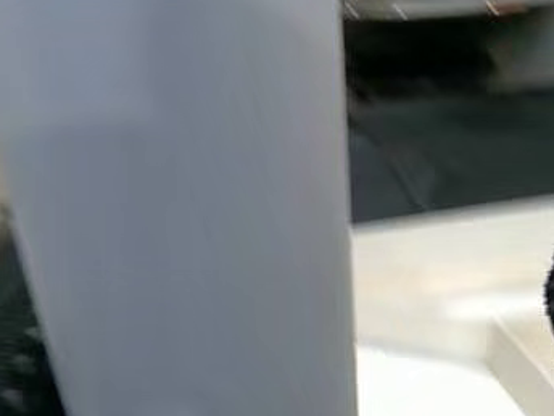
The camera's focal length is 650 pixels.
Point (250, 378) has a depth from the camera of 6 cm.
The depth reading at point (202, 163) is 6 cm.
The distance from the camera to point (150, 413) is 6 cm.
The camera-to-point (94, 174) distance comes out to 6 cm.
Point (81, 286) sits 6 cm from the camera.
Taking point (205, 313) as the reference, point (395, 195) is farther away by 56 cm.
